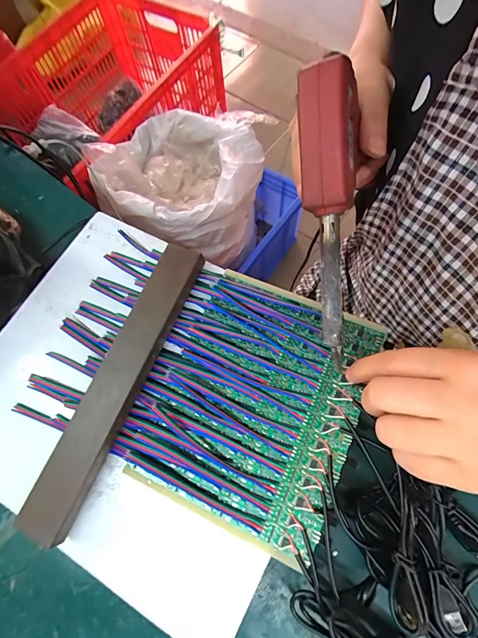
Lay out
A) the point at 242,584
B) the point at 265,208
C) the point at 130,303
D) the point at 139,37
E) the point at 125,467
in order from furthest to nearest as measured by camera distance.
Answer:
the point at 139,37 → the point at 265,208 → the point at 130,303 → the point at 125,467 → the point at 242,584

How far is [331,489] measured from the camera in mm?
203

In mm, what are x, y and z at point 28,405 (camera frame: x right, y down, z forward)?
(-155, 63, 245)

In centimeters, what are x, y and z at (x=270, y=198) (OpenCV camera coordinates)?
(10.5, -40.5, 112.0)

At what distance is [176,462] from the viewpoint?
0.223 m

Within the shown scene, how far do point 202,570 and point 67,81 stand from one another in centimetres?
154.2

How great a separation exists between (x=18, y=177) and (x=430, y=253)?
407 mm

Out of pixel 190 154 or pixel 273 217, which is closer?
pixel 190 154

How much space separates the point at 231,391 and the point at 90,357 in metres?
0.108

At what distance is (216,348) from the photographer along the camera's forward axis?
248 millimetres

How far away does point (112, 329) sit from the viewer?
0.260m

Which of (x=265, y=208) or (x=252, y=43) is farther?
(x=252, y=43)

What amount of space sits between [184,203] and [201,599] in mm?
700

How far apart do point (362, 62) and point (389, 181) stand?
0.112m

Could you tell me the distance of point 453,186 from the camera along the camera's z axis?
19.6 centimetres

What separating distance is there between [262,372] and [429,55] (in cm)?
22.5

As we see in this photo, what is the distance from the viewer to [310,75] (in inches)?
7.35

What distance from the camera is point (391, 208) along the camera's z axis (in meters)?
0.242

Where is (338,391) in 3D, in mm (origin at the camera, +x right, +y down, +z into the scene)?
(69, 50, 230)

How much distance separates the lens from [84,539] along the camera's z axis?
0.700ft

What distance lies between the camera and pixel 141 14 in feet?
3.798

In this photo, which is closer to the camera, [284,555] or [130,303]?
[284,555]

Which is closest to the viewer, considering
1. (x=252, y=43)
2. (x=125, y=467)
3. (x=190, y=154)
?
(x=125, y=467)
